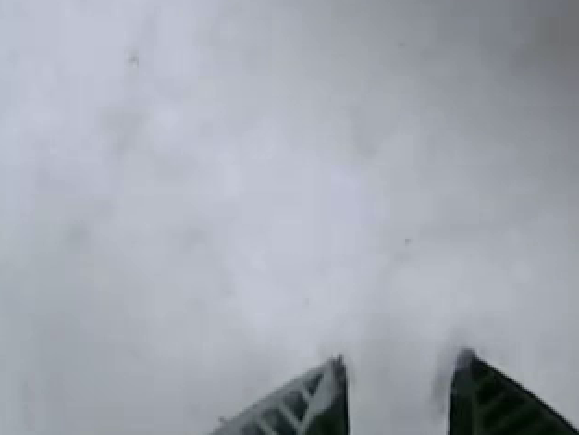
Input: Looking at this photo, what's the depth of the surface at <76, 99> (inches)?
Output: About 8.7 in
Input: How far are the surface at <135, 36> and the surface at <141, 60> from each other (inches)?
Output: About 0.3 in
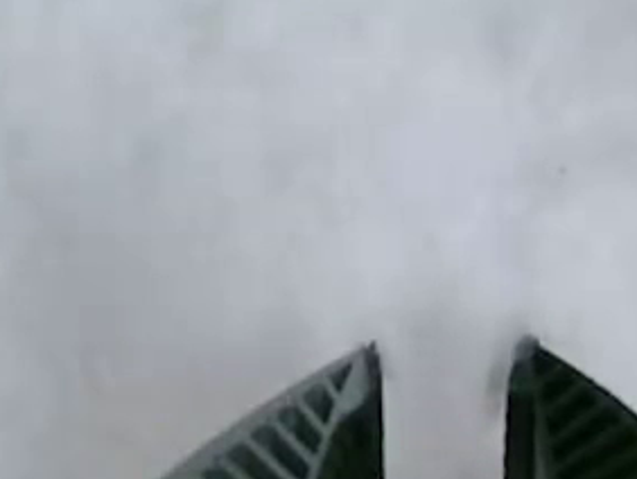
Input: Looking at this photo, what's the depth of the surface at <317, 396> (inches)?
Output: About 4.9 in
Input: How far are the surface at <475, 175> and the surface at <317, 396> from each other (inches)?
Output: About 1.8 in
